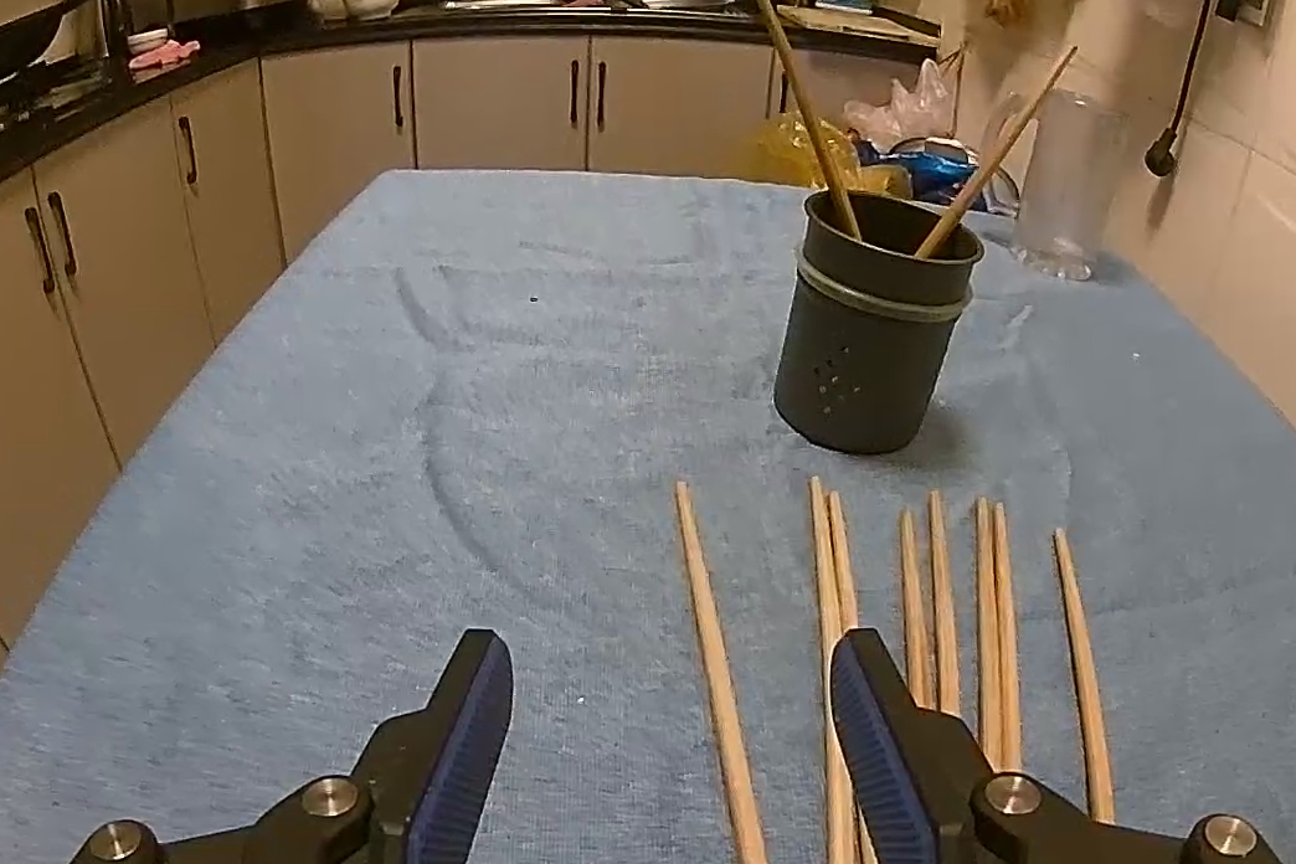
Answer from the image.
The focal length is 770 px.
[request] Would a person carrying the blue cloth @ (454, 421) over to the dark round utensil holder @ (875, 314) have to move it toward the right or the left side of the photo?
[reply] right
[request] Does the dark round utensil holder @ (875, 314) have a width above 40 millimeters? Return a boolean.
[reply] true
